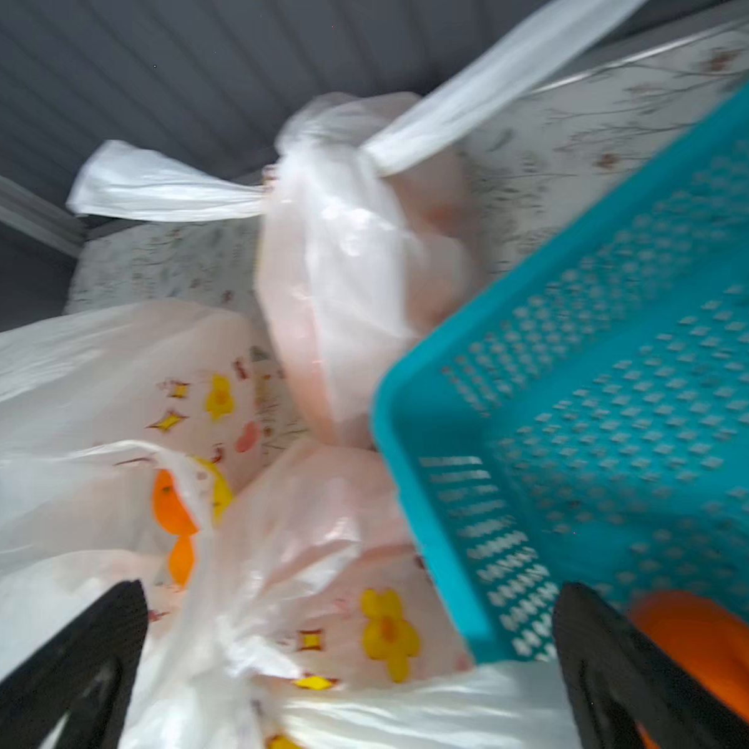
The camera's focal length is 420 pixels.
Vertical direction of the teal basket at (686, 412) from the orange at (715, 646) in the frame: up
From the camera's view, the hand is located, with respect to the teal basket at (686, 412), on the left.
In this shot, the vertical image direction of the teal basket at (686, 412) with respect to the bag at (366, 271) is down.
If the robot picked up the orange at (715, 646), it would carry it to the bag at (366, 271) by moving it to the left in the frame.
